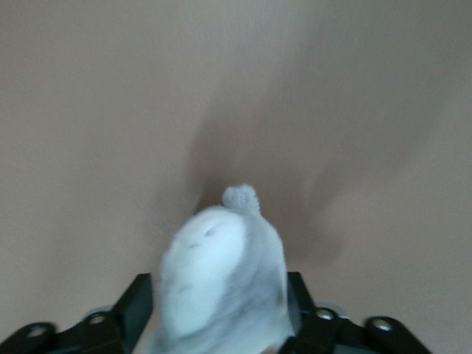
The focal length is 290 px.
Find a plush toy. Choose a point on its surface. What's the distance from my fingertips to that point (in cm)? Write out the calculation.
Where the fingertips would meet: at (218, 282), depth ≈ 16.4 cm
Plush toy: at (223, 284), depth ≈ 13.5 cm
Forward = object depth − fingertip depth = 13.5 − 16.4 = -2.9 cm
Right of the fingertips ≈ 0.4 cm
Down from the fingertips ≈ -1.0 cm
Distance = √(forward² + right² + down²) = √((-2.9)² + 0.4² + (-1.0)²) = 3.1 cm
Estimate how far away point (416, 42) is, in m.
0.19
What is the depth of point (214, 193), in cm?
21.2
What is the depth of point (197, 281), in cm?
13.1
